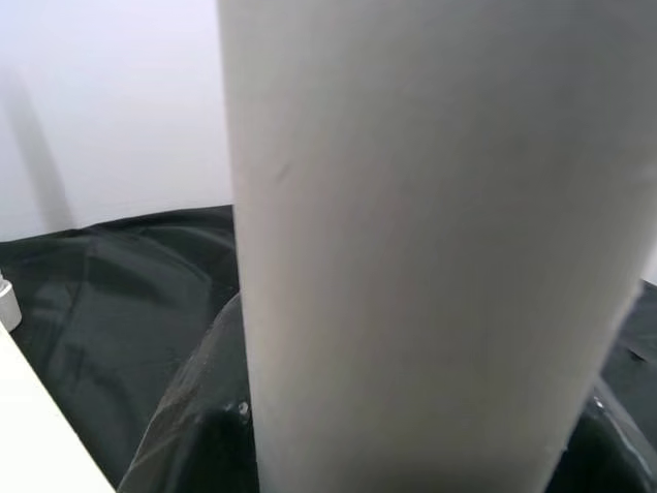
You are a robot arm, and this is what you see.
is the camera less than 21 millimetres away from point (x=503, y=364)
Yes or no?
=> No
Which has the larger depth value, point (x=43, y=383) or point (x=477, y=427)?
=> Point (x=43, y=383)
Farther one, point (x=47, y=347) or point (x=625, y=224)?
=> Point (x=47, y=347)
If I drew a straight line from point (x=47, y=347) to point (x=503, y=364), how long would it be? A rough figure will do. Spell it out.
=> Four hundred one millimetres
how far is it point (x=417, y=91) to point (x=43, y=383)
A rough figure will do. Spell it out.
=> Three hundred sixty-five millimetres
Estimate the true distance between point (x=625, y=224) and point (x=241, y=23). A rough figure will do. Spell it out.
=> Forty-nine millimetres
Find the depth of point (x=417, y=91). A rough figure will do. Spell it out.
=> Forty millimetres
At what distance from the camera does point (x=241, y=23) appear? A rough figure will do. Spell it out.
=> Forty-three millimetres
